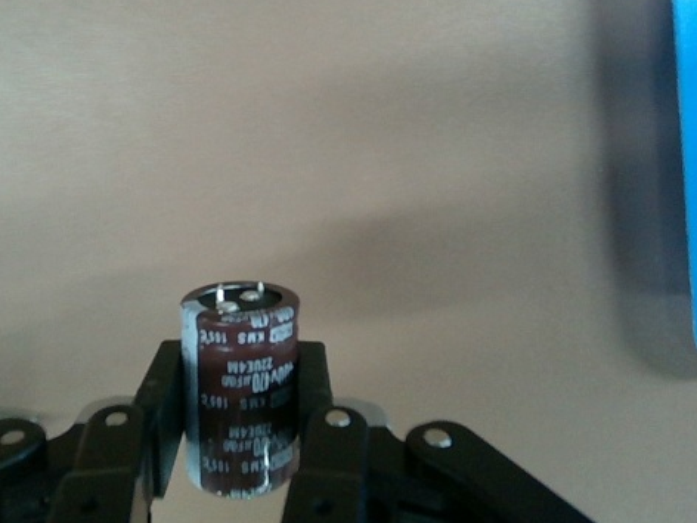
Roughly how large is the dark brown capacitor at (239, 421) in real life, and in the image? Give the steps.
True size ≈ 5.1 cm
Edges: (239, 281), (239, 498)
Size in the image = 498 - 281 = 217 px
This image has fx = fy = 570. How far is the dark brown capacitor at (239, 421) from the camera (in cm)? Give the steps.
Distance = focal length × true size / size in the image = 570 × 5.1 / 217 = 13.4 cm
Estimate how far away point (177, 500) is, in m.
0.28
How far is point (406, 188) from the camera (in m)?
0.25
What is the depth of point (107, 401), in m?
0.27
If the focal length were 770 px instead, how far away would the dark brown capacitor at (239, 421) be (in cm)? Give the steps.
Distance = focal length × true size / size in the image = 770 × 5.1 / 217 = 18.1 cm
